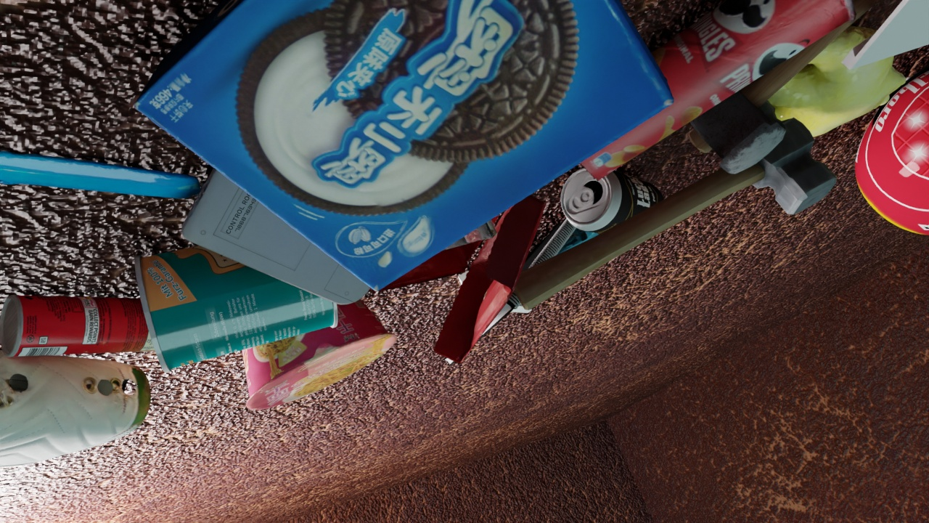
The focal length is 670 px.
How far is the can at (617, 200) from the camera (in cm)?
74.8
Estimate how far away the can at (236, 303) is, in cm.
57.6
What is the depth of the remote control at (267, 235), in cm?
51.7
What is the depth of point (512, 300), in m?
0.89
